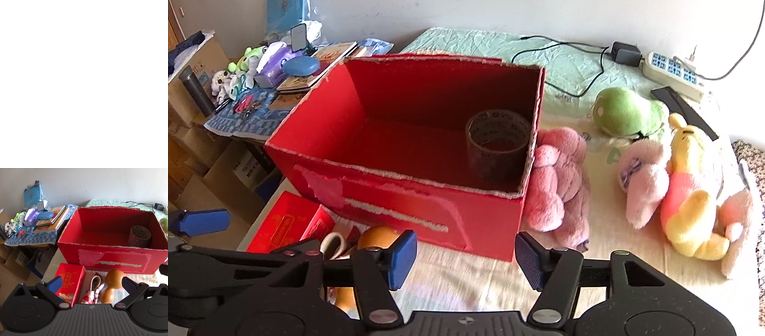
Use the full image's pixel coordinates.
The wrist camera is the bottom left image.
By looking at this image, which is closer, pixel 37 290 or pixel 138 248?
pixel 37 290

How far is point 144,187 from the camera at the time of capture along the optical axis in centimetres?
44.6

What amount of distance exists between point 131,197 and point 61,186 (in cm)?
51.3

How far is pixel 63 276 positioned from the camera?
28.3 centimetres

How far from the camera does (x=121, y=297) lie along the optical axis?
0.250 metres

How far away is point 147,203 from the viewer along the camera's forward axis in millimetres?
529

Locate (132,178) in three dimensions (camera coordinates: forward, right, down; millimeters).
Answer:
(430, 294, -480)

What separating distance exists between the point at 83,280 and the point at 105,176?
0.624 meters

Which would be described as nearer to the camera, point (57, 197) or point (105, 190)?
point (105, 190)

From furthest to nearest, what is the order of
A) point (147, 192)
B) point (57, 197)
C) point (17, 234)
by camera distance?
1. point (57, 197)
2. point (17, 234)
3. point (147, 192)

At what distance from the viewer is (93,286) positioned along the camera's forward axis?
0.257 meters

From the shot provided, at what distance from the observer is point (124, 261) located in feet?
0.775

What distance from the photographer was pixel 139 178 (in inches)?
16.14

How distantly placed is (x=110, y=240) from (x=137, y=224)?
12.9cm

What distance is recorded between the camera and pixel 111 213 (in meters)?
0.326

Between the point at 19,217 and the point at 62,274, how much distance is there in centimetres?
71.1

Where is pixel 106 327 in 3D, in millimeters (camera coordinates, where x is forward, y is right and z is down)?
(39, 11, 40)
